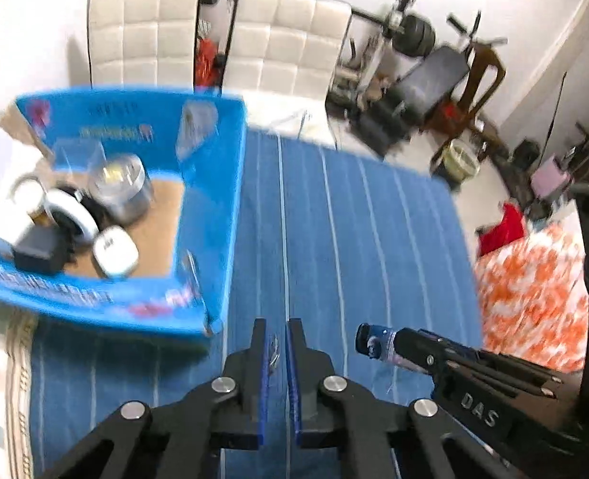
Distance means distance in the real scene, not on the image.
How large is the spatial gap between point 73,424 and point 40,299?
137 mm

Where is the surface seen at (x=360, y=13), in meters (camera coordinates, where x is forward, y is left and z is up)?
(1.256, -0.399, 1.278)

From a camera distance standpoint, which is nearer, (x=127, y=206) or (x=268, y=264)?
(x=127, y=206)

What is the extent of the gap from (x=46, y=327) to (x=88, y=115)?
0.243 m

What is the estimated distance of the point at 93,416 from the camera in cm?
18.6

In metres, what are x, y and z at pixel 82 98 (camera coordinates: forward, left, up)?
(0.238, 0.237, 0.165)

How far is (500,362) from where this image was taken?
0.388 feet

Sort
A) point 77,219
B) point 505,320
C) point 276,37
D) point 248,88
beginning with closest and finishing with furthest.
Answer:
1. point 77,219
2. point 505,320
3. point 276,37
4. point 248,88

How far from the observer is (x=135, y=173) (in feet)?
0.849

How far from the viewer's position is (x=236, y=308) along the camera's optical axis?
0.937 feet

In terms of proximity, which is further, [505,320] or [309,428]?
[505,320]

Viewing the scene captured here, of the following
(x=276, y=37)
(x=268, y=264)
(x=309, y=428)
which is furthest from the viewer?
(x=276, y=37)

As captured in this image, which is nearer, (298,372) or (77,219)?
(298,372)

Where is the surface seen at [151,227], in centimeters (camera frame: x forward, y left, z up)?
(29.0, 15.6, 1.4)

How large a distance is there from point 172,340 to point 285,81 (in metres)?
0.939

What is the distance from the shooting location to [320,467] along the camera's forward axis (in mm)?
227

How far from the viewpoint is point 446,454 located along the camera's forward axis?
5.2cm

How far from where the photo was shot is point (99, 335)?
0.227 meters

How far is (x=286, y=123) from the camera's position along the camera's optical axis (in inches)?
34.70

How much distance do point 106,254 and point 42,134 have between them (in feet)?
0.667

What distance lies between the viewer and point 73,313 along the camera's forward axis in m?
0.145

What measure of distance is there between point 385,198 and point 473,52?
1659 millimetres

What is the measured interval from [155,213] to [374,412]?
304mm
